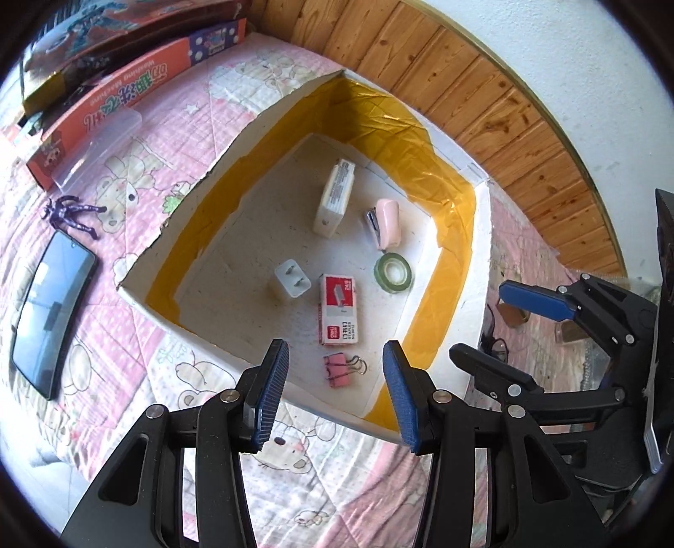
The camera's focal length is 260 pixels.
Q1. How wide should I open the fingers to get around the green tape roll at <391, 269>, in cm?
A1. Roughly 4.9 centimetres.

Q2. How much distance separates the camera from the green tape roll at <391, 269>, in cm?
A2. Roughly 30.8 centimetres.

